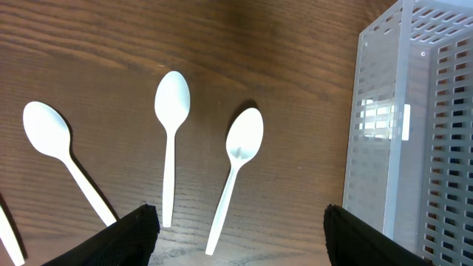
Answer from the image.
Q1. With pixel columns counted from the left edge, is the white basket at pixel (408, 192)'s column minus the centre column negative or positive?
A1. positive

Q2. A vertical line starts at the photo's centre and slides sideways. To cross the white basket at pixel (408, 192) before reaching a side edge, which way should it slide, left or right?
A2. right

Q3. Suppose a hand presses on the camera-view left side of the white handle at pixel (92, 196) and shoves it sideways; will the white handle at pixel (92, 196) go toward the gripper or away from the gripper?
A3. toward the gripper

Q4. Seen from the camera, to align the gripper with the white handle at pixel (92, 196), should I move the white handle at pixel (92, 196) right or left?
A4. right

